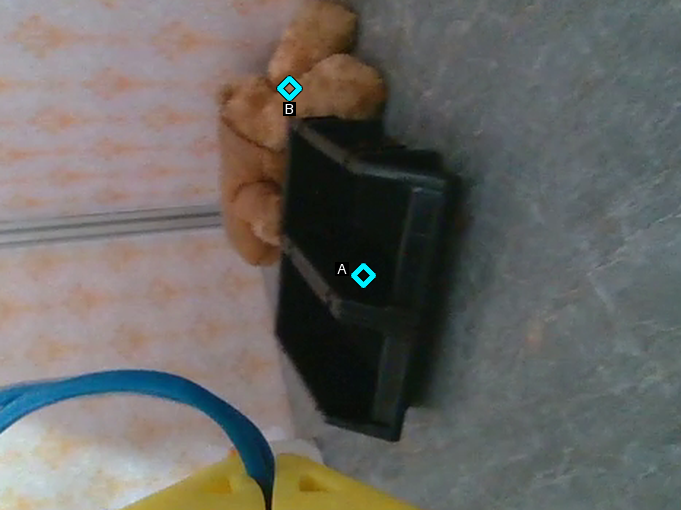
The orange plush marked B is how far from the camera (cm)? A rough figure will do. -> 52
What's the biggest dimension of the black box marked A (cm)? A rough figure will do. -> 27
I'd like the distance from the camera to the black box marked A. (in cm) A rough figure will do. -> 48
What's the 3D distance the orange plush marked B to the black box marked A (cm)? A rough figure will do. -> 19
